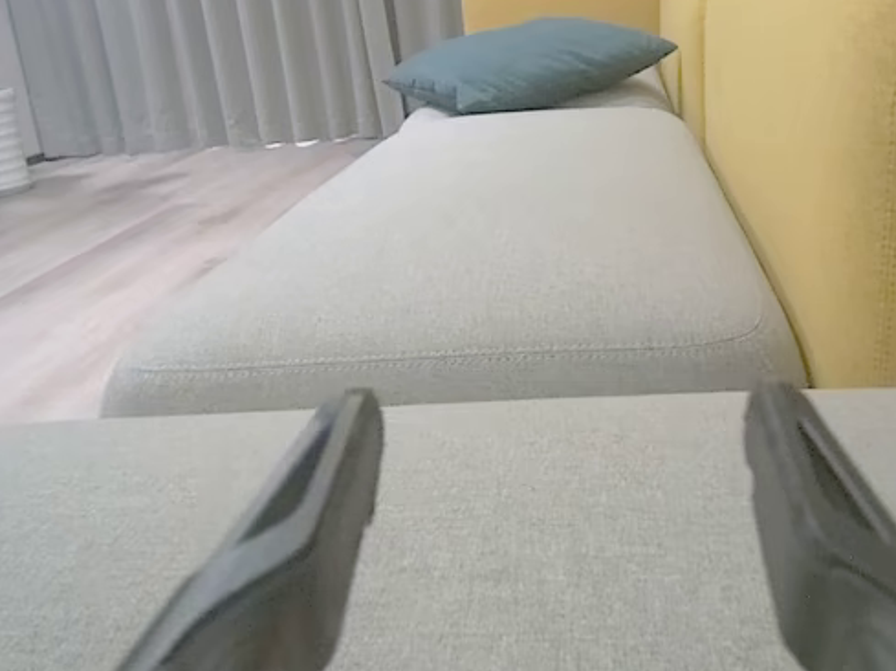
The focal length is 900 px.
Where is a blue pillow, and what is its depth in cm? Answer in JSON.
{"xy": [545, 61], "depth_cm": 174.3}
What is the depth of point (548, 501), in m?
0.377
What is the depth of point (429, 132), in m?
1.502
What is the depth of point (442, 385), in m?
0.666
